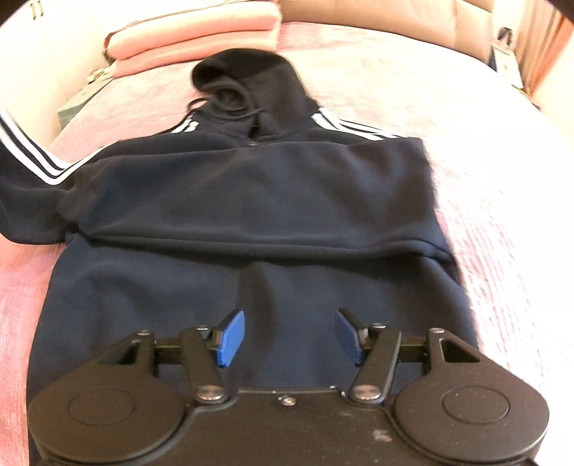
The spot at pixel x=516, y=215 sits 30 centimeters from the camera.
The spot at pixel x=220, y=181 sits 30 centimeters from the camera.
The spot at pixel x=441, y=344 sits 8 centimeters from the camera.
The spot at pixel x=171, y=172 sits 30 centimeters from the camera.
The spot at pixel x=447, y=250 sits 24 centimeters from the camera.
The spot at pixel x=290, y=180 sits 30 centimeters from the camera.
